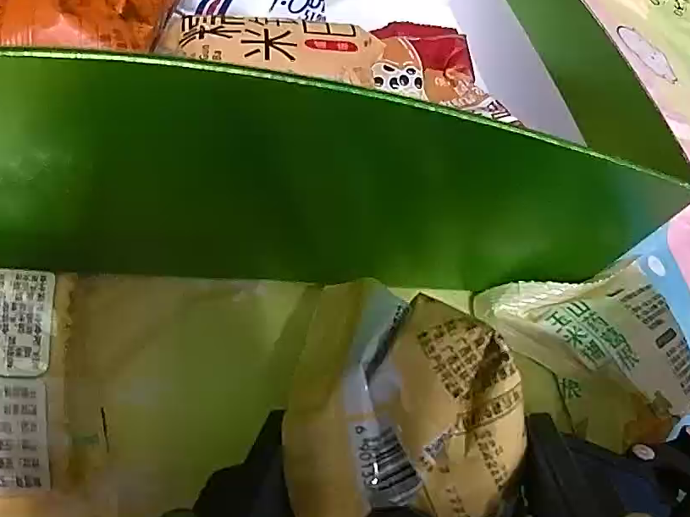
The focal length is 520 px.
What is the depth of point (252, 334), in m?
0.14
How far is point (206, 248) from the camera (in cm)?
12.1
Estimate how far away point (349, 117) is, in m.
0.09
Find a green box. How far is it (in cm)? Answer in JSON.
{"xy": [154, 178], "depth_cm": 9.2}
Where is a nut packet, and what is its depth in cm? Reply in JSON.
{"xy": [404, 407], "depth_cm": 10.0}
